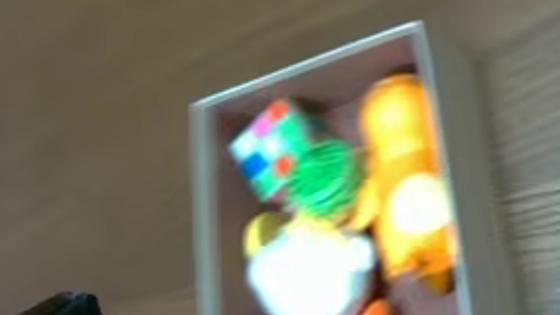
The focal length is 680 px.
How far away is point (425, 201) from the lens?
418 millimetres

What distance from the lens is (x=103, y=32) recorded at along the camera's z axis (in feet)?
2.539

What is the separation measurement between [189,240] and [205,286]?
0.484 ft

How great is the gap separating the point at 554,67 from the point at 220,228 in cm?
26.5

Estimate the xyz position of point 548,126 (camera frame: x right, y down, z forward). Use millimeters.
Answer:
(184, -20, 442)

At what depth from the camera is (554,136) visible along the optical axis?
0.438 m

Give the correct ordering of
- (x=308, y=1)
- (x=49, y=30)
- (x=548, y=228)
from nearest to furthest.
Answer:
(x=548, y=228) < (x=308, y=1) < (x=49, y=30)

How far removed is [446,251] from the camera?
419 mm

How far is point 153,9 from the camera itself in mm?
729

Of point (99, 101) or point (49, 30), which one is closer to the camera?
point (99, 101)

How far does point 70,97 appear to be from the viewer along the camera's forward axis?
0.788 meters

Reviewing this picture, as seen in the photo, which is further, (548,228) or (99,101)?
(99,101)

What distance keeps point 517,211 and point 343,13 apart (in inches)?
9.01

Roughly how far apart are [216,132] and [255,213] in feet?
0.233

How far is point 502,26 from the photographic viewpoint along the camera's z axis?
475mm

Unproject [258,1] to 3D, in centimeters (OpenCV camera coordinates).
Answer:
(-1.9, -14.6, 63.8)

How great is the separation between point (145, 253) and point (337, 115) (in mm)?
237

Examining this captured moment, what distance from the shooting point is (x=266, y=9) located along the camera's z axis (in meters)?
0.629

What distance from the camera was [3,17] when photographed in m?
0.887

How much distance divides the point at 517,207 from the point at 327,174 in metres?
0.132

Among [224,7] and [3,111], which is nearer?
[224,7]

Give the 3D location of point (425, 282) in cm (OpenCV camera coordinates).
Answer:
(10.4, 8.9, 48.2)

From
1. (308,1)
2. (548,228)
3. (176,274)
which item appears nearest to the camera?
(548,228)
